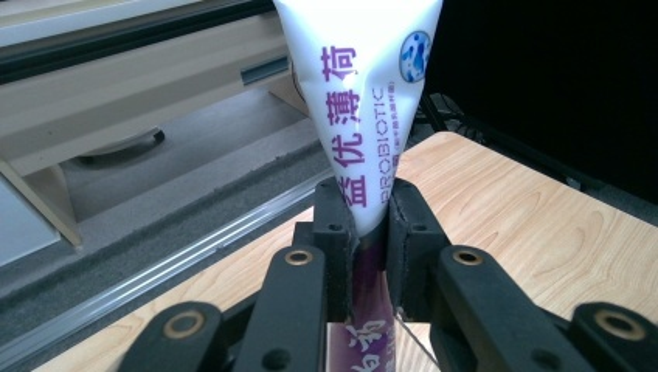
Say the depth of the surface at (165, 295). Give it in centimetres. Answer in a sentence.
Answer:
The surface at (165, 295) sits 36.1 cm from the camera.
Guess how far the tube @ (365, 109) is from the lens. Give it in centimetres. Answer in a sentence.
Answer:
The range from the camera to the tube @ (365, 109) is 8.0 cm.
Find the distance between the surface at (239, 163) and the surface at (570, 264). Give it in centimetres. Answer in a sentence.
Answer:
The estimated distance from the surface at (570, 264) to the surface at (239, 163) is 134.5 cm.
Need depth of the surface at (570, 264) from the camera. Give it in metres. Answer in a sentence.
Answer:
Along the camera's viewing axis, the surface at (570, 264) is 0.356 m out.
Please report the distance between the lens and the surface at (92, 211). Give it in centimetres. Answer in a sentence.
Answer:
In this image, the depth of the surface at (92, 211) is roughly 133.9 cm.
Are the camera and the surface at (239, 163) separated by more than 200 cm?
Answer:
no
